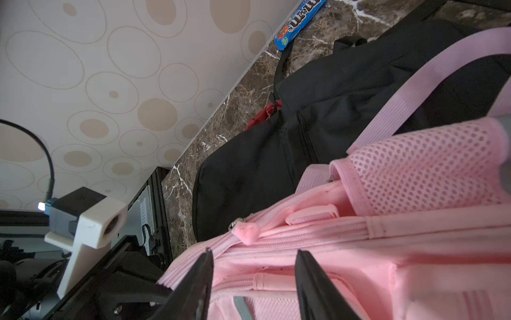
With the least rotation, the arm should get the black bag at pixel [334, 95] off the edge of the image. Should the camera yaw left or right?
(A) left
(B) right
A

Is a small leftward camera yaw a good way to centre the black bag at pixel [334, 95]?
(A) yes
(B) no
B

